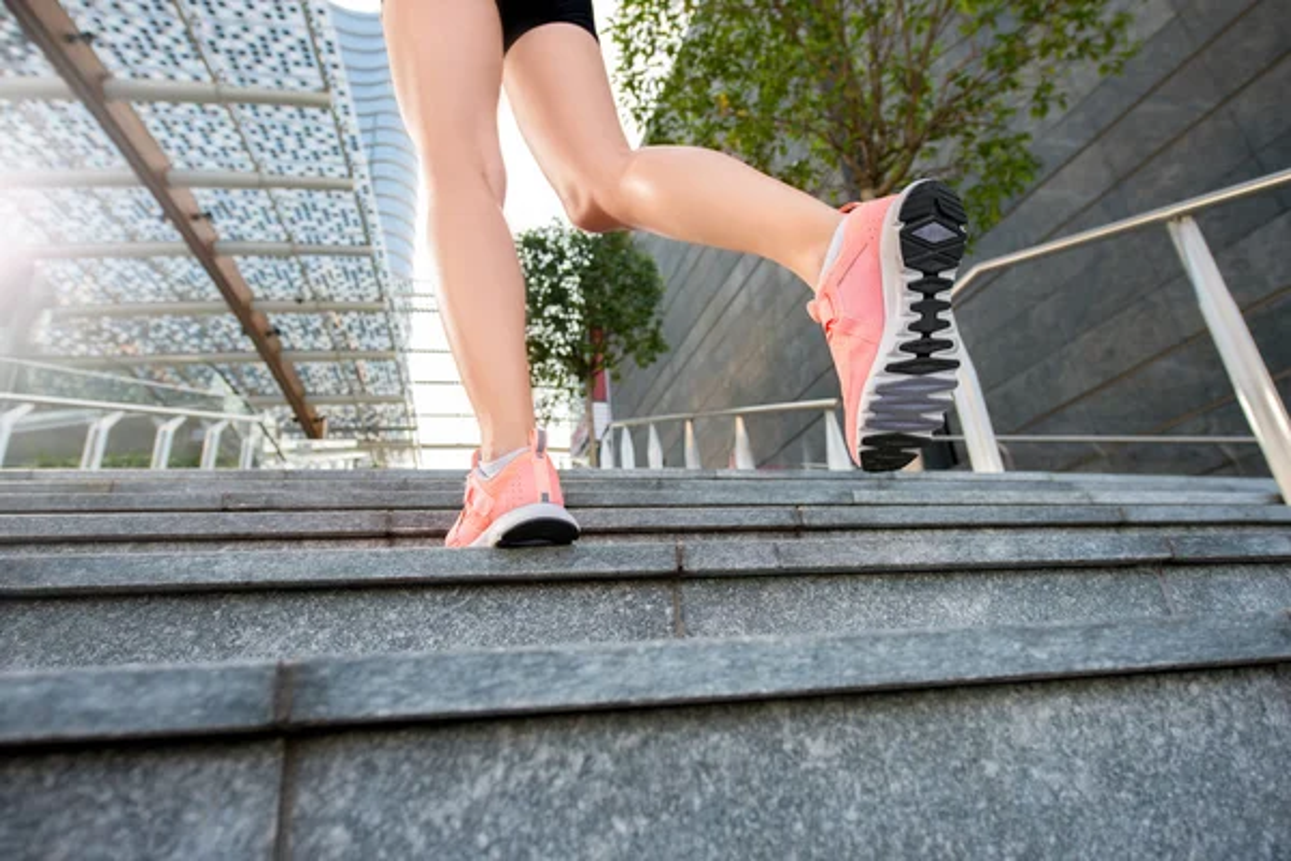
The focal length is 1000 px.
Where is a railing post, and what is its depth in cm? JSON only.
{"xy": [975, 420], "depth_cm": 348.2}
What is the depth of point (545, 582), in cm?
148.8
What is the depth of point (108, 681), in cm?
99.3
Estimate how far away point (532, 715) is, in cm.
106.1
